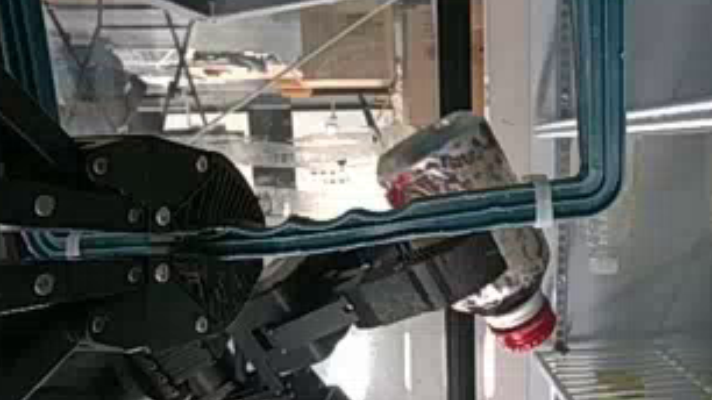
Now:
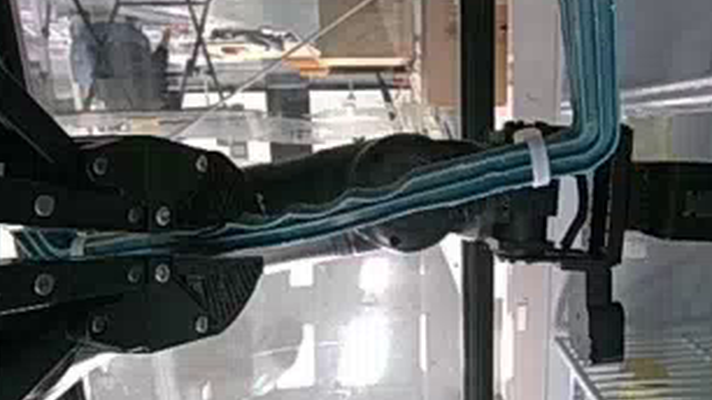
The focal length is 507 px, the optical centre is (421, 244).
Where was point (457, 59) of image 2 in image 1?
[434, 84]
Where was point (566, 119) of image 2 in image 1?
[542, 146]
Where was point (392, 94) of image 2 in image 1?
[374, 114]
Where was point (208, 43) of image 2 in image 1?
[190, 64]
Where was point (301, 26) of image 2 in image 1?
[283, 50]
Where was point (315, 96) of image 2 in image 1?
[297, 117]
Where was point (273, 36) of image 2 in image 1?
[255, 57]
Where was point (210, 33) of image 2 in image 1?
[192, 55]
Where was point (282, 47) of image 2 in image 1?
[264, 69]
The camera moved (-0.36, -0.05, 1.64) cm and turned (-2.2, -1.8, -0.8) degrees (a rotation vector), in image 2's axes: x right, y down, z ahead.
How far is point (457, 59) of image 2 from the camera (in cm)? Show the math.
Match in image 1: (434, 84)
Lens distortion: small
Without the rotation = (434, 84) rotated by (2.2, 1.8, 0.8) degrees = (453, 62)
Shift in x = 453 - 457 = -4 px, too small to triangulate
Depth ≈ 60.3 cm
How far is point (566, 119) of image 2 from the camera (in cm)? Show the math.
Match in image 1: (542, 146)
Lens distortion: small
Without the rotation = (542, 146) rotated by (2.2, 1.8, 0.8) degrees = (562, 127)
Shift in y = 127 - 119 = 8 px, too small to triangulate
Depth ≈ 60.0 cm
